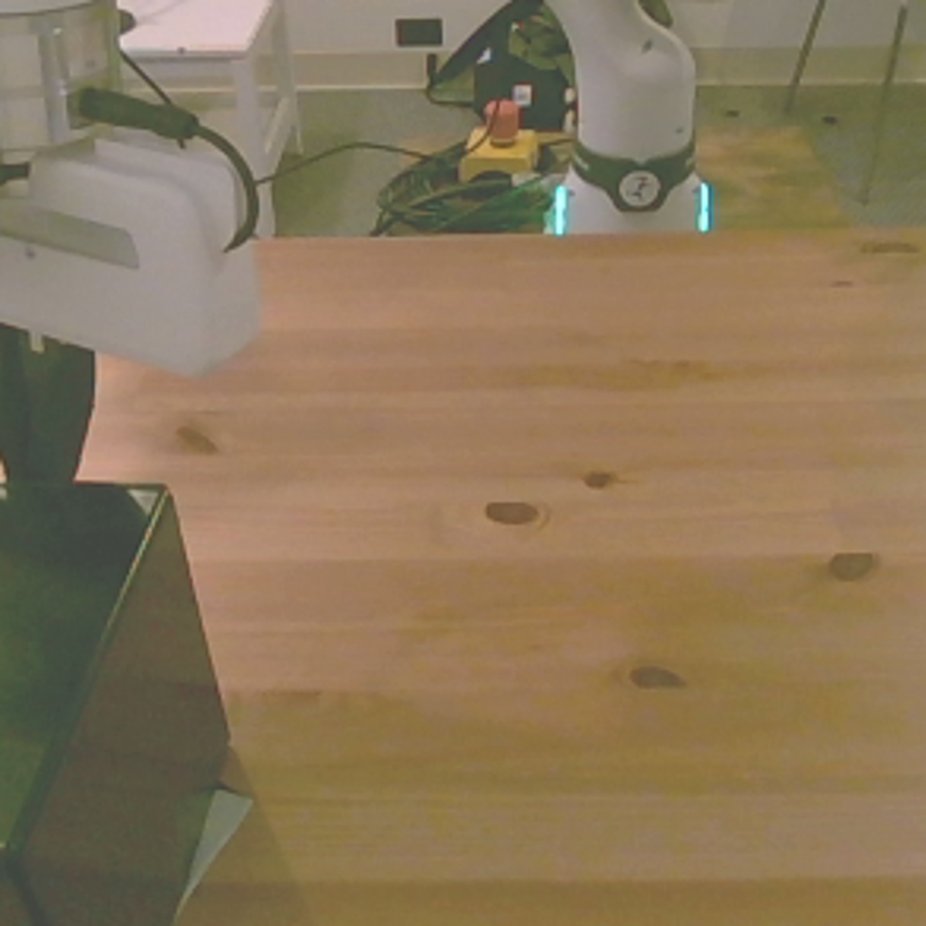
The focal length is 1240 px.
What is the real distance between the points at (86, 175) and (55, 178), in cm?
1.4
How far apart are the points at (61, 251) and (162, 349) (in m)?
0.050
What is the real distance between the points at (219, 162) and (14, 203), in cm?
8.5
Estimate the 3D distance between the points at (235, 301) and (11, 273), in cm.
8.6
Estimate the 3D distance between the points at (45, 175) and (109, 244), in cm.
3.1
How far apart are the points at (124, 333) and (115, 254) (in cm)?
2.9
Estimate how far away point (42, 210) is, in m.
0.437
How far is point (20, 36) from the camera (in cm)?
39.8
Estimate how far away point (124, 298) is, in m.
0.433
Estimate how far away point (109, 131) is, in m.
0.426
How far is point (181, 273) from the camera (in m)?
0.418
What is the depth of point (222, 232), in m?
0.423
